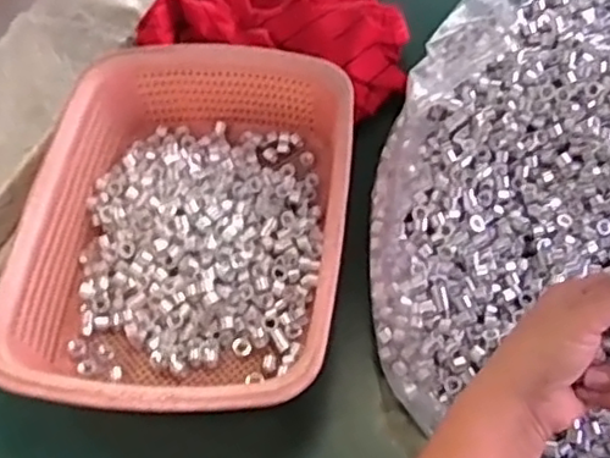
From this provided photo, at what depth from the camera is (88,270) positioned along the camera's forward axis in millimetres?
578

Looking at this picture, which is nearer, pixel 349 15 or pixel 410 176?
pixel 410 176

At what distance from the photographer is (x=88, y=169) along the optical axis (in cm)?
60.4

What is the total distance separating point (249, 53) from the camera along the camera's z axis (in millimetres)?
611

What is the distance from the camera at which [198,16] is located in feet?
2.228

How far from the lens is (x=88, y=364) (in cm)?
54.3

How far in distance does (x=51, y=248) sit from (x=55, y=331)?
0.060 meters

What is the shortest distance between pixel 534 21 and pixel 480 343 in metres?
0.289

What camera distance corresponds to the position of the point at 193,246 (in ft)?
1.796

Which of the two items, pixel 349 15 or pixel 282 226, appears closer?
pixel 282 226

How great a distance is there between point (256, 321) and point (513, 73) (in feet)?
0.923

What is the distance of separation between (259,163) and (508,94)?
0.693ft

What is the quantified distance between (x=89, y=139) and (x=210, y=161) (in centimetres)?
9.2

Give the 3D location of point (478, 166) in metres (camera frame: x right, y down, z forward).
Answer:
(0.138, -0.048, 0.563)

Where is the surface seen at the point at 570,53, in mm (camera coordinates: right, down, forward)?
(218, -143, 579)

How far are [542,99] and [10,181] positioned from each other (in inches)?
16.56

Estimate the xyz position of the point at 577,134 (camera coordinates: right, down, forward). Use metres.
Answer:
(0.216, -0.074, 0.556)

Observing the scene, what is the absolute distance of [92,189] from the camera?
0.605m

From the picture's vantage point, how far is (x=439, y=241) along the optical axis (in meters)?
0.540

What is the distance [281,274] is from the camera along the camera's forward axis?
1.824 feet
